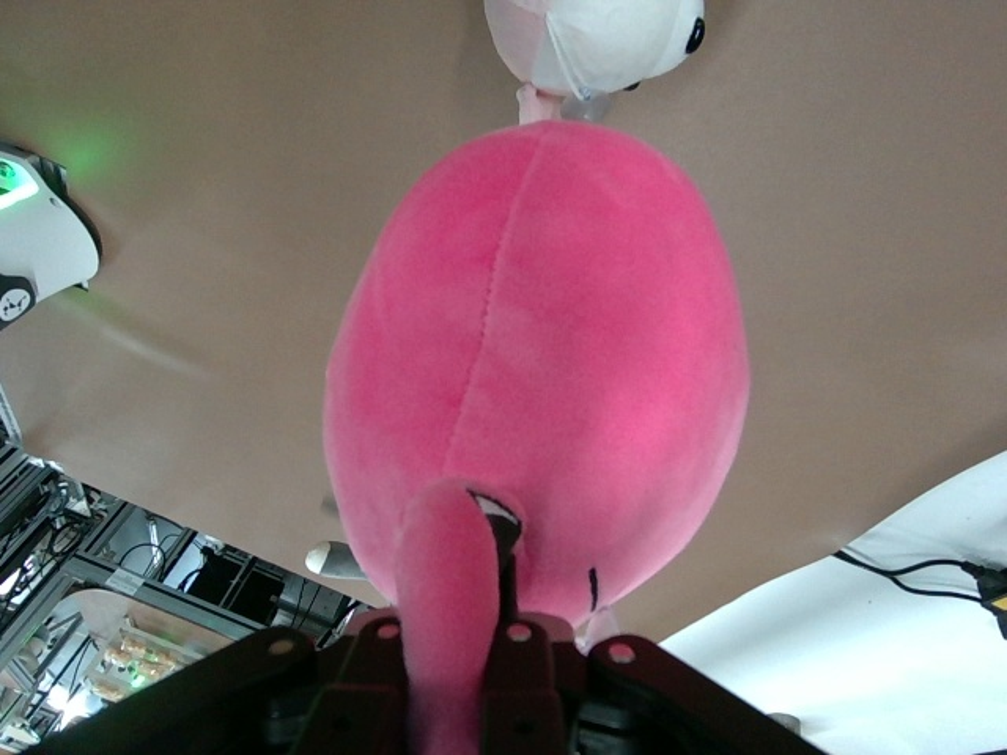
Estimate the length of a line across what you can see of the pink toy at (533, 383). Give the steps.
Actual size ≈ 13.6 cm
Endpoints: (460, 149), (603, 607)
Size in the image = √((603 - 460)² + (607 - 149)²) = 480 px
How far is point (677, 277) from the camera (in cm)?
16.5
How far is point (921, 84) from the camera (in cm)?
40.4
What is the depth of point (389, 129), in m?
0.53
